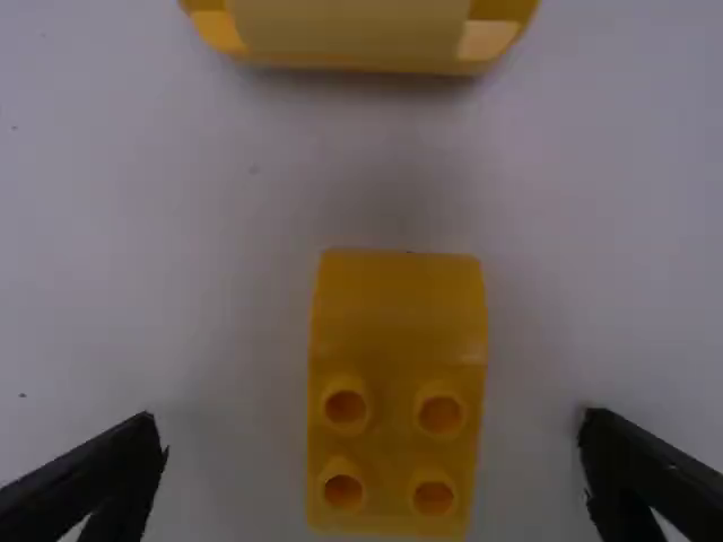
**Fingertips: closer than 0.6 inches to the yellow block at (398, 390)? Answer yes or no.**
no

